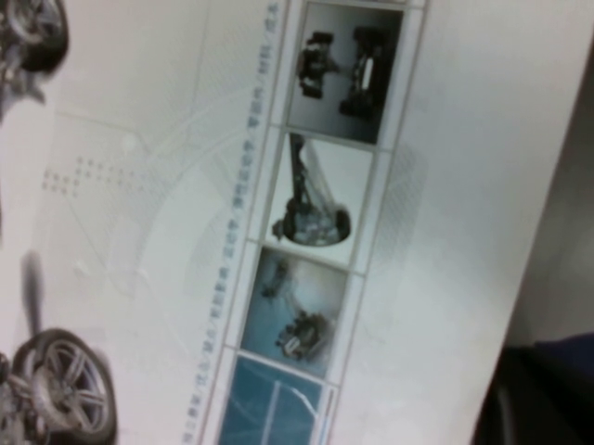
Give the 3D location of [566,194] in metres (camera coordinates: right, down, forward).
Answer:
(0.054, -0.008, 0.112)

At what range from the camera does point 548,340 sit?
0.115 meters

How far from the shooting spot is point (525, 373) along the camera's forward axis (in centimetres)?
10.0

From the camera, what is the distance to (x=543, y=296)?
0.374 feet

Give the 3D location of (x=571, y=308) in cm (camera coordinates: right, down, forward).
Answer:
(5.5, 1.5, 11.3)

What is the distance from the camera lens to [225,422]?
18.2cm

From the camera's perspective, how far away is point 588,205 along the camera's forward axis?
0.109 meters

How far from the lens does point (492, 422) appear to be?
0.106 m

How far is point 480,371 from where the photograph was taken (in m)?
0.142

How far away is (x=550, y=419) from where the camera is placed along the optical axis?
0.282 feet

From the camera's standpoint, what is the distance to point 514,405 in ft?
0.300

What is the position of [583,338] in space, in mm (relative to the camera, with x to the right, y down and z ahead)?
(57, 21, 113)
